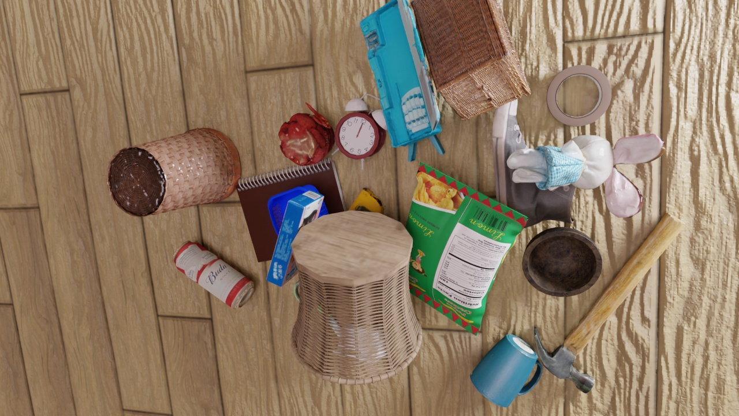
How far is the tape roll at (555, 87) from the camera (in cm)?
83.4
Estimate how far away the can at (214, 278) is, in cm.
108.1
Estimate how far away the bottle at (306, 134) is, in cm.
93.8
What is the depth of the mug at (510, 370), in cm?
93.4
